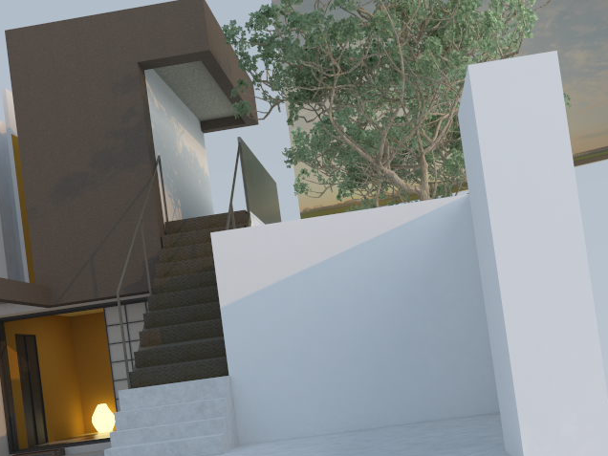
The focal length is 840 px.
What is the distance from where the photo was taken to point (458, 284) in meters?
8.56

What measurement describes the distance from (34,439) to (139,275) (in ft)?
11.5

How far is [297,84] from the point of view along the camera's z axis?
1095cm

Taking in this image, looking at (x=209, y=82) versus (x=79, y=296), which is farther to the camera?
(x=209, y=82)

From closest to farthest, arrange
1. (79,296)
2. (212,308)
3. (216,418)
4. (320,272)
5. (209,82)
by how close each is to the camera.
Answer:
(216,418) < (320,272) < (212,308) < (79,296) < (209,82)

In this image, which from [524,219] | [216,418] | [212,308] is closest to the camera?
[524,219]

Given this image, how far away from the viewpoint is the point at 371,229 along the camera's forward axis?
28.7ft

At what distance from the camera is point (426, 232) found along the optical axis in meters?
8.68

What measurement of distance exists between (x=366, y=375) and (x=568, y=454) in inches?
167

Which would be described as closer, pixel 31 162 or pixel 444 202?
pixel 444 202

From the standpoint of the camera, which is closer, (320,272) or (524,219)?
(524,219)

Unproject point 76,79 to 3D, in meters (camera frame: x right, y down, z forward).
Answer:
(-3.02, -1.95, 11.69)

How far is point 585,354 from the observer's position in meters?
4.45

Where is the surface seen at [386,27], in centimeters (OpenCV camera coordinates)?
(93, -223, 979)

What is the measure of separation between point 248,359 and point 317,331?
790mm

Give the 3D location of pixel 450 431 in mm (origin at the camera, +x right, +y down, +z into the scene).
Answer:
(1256, 1735, 7041)

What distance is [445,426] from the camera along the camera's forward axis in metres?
7.54

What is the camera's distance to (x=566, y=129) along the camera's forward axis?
4647 millimetres

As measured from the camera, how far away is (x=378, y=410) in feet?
27.8

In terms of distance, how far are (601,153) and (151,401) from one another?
610 inches

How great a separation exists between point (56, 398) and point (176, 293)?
477 cm

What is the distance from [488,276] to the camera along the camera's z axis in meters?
5.04

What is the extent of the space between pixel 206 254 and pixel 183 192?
2.32 meters
